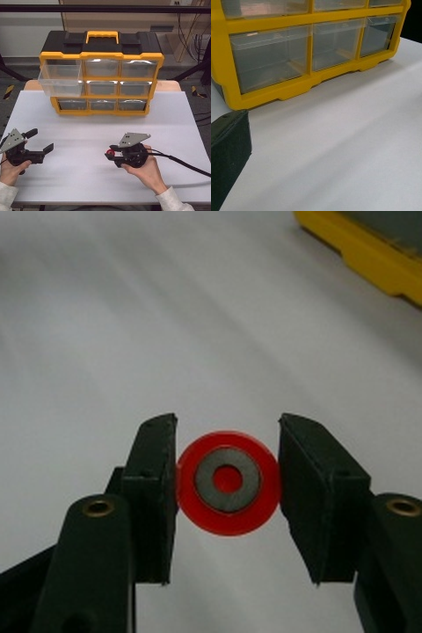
the red disc at (229, 482) distance from lens ... 92 mm.
point (364, 558) camera range ... 72 mm.
camera range to point (385, 555) ... 62 mm.
point (44, 466) z-depth ... 208 mm.
camera depth of point (255, 347) ... 262 mm.
